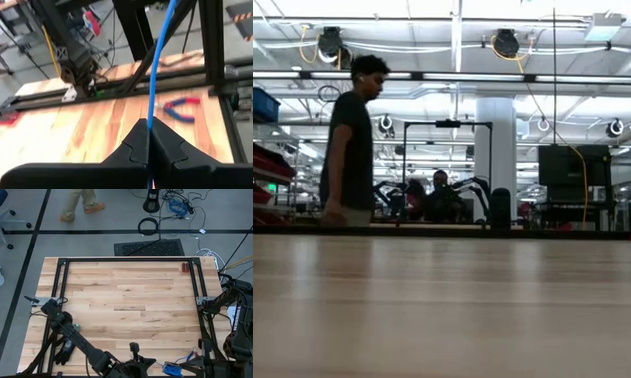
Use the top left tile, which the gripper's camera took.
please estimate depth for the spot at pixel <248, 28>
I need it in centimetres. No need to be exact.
183 centimetres

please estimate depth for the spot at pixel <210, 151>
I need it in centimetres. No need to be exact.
33 centimetres

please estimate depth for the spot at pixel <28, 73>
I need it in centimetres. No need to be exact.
288 centimetres

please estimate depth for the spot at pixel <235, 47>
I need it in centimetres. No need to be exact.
168 centimetres

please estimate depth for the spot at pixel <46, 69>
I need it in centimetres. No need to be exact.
272 centimetres

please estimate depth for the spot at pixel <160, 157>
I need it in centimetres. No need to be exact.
7 centimetres

